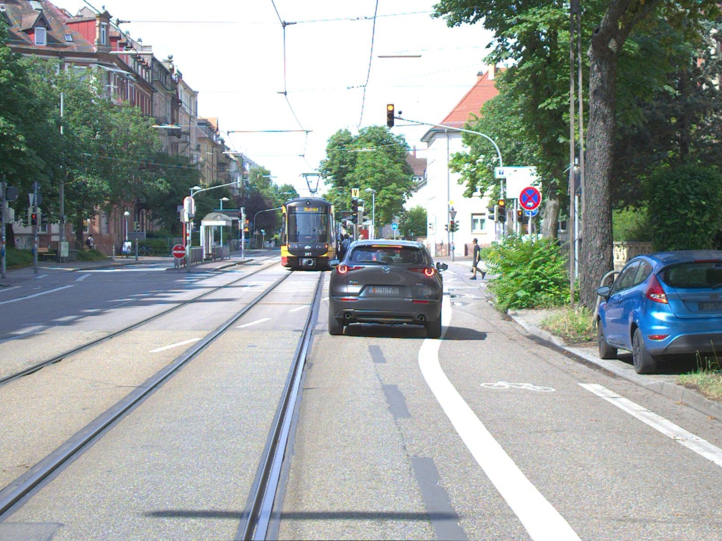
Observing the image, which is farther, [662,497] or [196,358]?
[196,358]

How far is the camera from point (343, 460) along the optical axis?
34.9 feet

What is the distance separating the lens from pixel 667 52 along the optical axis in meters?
35.8

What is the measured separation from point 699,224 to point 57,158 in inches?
1888

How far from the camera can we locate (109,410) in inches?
537

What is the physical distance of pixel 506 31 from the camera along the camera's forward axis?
130ft

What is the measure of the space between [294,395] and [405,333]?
10326 millimetres

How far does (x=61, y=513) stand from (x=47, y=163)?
232 feet

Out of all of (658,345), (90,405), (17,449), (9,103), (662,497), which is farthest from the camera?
(9,103)

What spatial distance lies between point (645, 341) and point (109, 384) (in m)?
6.45

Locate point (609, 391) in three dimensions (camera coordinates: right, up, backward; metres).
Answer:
(2.70, -1.30, -16.82)

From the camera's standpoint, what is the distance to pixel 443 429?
1251 centimetres

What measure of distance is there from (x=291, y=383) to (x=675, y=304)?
4929 millimetres

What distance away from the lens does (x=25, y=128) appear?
76.6 meters

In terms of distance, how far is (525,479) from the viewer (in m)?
10.0

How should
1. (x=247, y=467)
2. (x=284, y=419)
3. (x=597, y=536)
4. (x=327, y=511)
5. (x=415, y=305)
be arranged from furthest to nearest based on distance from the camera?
(x=415, y=305)
(x=284, y=419)
(x=247, y=467)
(x=327, y=511)
(x=597, y=536)

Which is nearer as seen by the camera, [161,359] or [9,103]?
[161,359]

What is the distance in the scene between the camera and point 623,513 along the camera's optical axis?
29.4 feet

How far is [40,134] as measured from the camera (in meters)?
78.9

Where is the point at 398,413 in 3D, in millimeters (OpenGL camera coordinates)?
(327, -1243, -13557)

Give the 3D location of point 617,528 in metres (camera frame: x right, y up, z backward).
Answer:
(1.39, -1.39, -8.43)

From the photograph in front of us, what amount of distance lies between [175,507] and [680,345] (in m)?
10.5

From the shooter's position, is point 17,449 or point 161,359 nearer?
point 17,449
